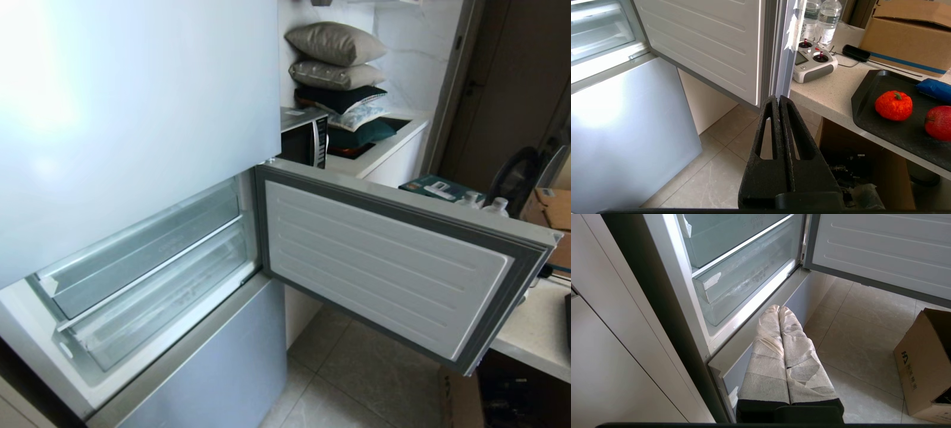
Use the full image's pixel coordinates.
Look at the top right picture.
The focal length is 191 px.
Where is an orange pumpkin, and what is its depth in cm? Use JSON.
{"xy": [894, 105], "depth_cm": 44.8}
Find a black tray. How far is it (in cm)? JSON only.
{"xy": [870, 98], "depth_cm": 53.5}
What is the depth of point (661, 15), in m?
0.520
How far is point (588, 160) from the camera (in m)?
0.719
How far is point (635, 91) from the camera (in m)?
0.742
